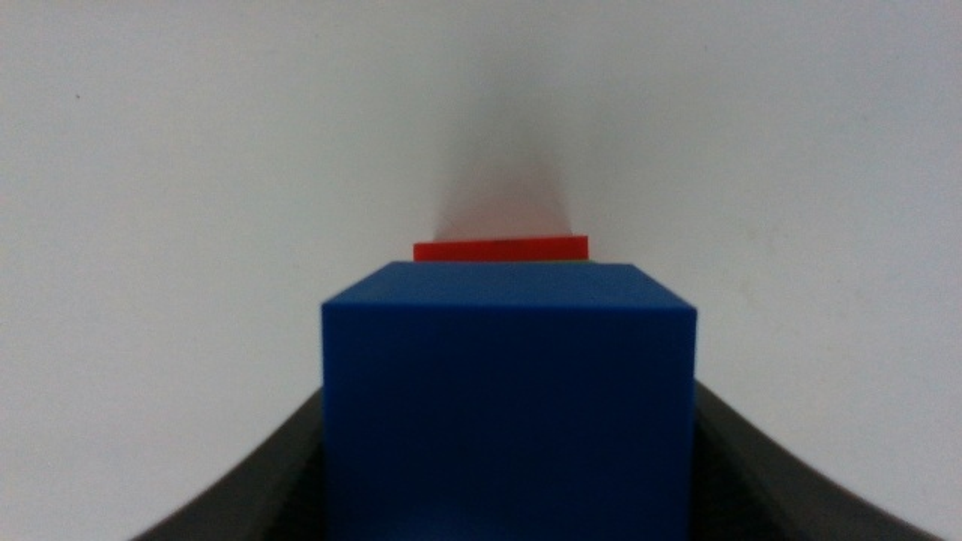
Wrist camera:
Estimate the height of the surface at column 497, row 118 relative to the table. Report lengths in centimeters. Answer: Its height is 0.0 cm.
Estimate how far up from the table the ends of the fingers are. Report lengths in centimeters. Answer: The tips are 11.1 cm up.
